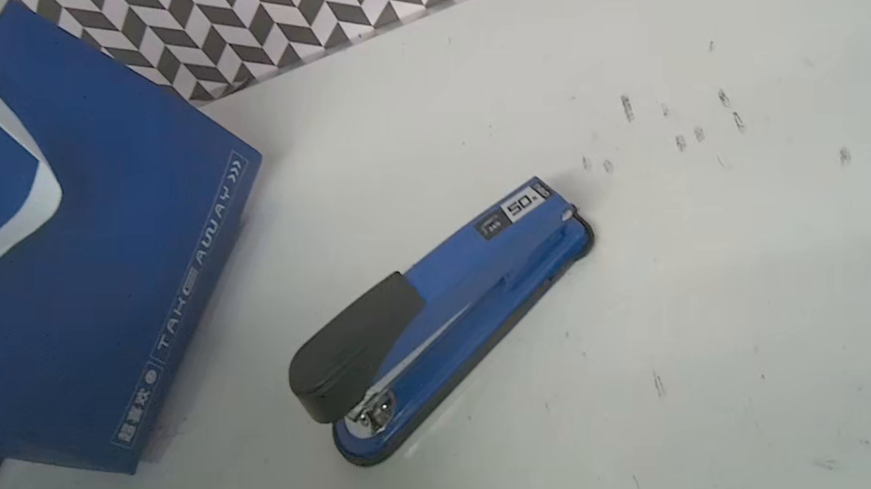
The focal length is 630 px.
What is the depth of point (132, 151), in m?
0.379
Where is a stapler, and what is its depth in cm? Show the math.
Location: (408, 339)
Opposite edges: (324, 422), (554, 192)
Span in the image = sqrt((554 - 324)^2 + (422 - 192)^2) = 325 px
True span: about 13.9 cm
Distance = focal length * true span / span in the image = 630 * 13.9 / 325 = 26.9 cm
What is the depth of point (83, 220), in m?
0.342
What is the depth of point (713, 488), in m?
0.234
